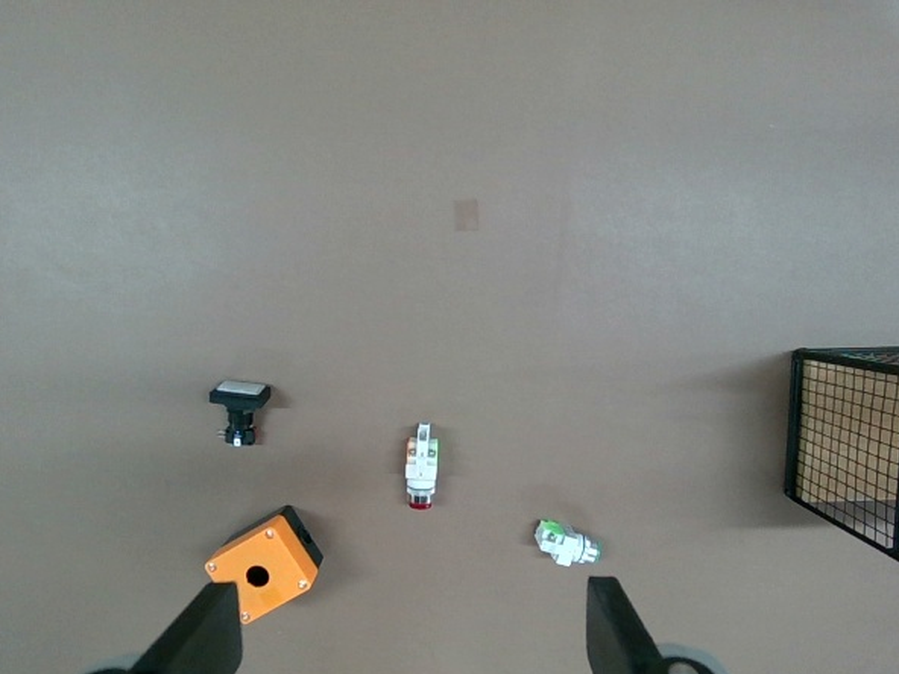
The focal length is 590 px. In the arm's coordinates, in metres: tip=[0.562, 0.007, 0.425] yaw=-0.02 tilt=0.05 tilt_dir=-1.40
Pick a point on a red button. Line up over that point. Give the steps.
Red button: pixel (421, 469)
Where the gripper would land: (440, 373)
Gap right in the picture ≈ -0.019 m
Gap up in the picture ≈ -0.087 m
Picture right, in the arm's axes = (cos(yaw), sin(yaw)) = (cos(-0.02), sin(-0.02)) = (1.000, -0.020)
Picture up, in the arm's axes = (-sin(yaw), cos(yaw)) = (0.020, 1.000)
Move = gap right × picture right + gap up × picture up = -0.019 × (1.000, -0.020) + (-0.087) × (0.020, 1.000) = (-0.021, -0.087) m
Goal = tip + move = (0.562, 0.007) + (-0.021, -0.087) = (0.541, -0.080) m
Distance to move = √((-0.021)² + (-0.087)²) = 0.089 m
Lined up to begin with (within 0.02 m)? 0.089 ≥ 0.02, so no
